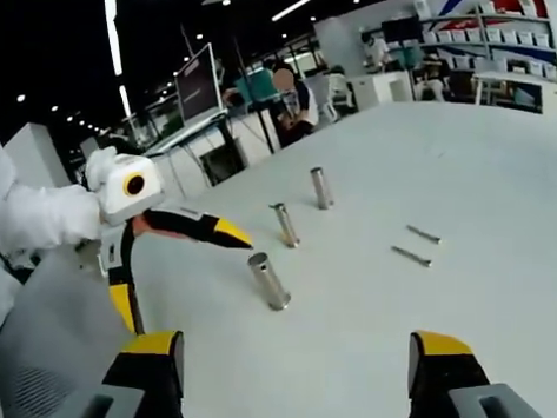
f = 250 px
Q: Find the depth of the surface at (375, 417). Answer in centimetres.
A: Close to 12.0 centimetres.
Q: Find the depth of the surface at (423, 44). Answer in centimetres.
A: Close to 357.3 centimetres.
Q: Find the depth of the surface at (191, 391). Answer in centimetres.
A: Close to 18.0 centimetres.
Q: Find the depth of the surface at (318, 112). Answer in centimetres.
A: Close to 254.8 centimetres.
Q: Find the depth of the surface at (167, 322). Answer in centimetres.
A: Close to 27.6 centimetres.
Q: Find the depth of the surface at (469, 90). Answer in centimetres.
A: Close to 314.3 centimetres.
